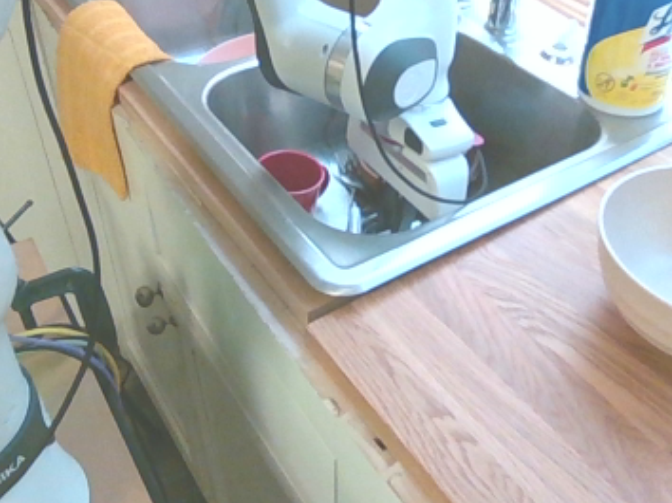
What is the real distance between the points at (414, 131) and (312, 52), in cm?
14.5
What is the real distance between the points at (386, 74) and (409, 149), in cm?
13.3
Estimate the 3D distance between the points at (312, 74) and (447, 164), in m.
0.179
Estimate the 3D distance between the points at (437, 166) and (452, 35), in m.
0.139
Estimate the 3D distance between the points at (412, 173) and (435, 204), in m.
0.051
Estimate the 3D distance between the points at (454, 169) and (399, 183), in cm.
9.0
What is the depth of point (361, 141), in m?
0.927
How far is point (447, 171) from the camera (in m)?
0.795
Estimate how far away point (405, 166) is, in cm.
85.0
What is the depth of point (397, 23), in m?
0.718
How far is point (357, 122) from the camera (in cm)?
92.5
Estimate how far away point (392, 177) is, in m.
0.881
